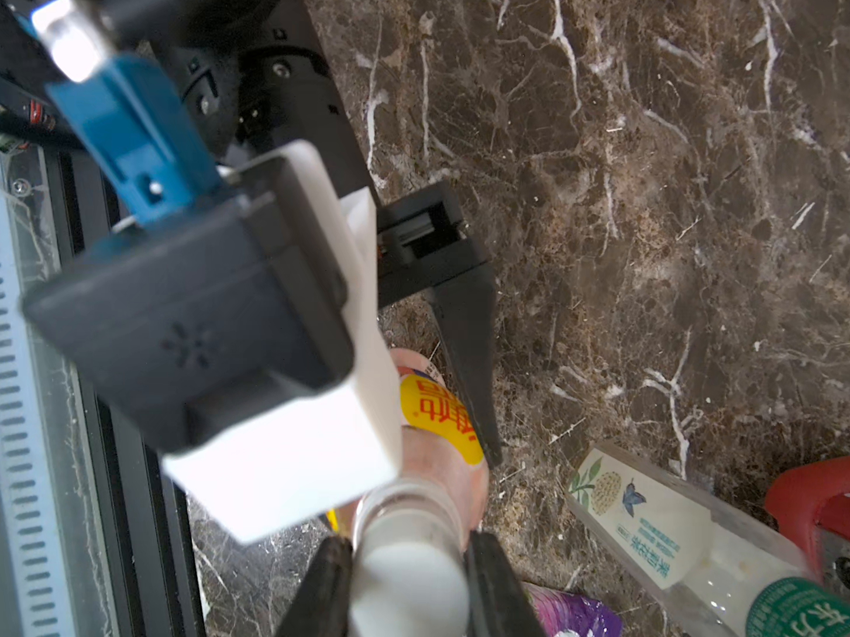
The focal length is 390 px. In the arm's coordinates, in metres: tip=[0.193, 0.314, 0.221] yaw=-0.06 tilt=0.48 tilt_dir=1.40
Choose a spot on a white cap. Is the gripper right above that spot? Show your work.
White cap: pixel (409, 596)
Going straight down, the gripper lands at: (412, 557)
Gap right in the image ≈ -0.001 m
Gap up in the image ≈ -0.003 m
Image right, in the arm's axes = (cos(yaw), sin(yaw)) = (cos(-0.06), sin(-0.06)) = (0.998, -0.060)
Image up, in the arm's axes = (-sin(yaw), cos(yaw)) = (0.060, 0.998)
Move = gap right × image right + gap up × image up = -0.001 × (0.998, -0.060) + (-0.003) × (0.060, 0.998) = (-0.001, -0.003) m
New position = tip + move = (0.193, 0.314) + (-0.001, -0.003) = (0.192, 0.311) m
Length of the move = √((-0.001)² + (-0.003)²) = 0.003 m
Lined up (within 0.02 m)? 0.003 < 0.02, so yes
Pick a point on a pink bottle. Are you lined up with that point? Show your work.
Pink bottle: pixel (413, 520)
Going straight down, the gripper lands at: (412, 557)
Gap right in the image ≈ 0.000 m
Gap up in the image ≈ 0.010 m
Image right, in the arm's axes = (cos(yaw), sin(yaw)) = (cos(-0.06), sin(-0.06)) = (0.998, -0.060)
Image up, in the arm's axes = (-sin(yaw), cos(yaw)) = (0.060, 0.998)
Move = gap right × image right + gap up × image up = 0.000 × (0.998, -0.060) + 0.010 × (0.060, 0.998) = (0.001, 0.010) m
New position = tip + move = (0.193, 0.314) + (0.001, 0.010) = (0.194, 0.324) m
Length of the move = √(0.001² + 0.010²) = 0.010 m
Lined up (within 0.02 m)? 0.010 < 0.02, so yes
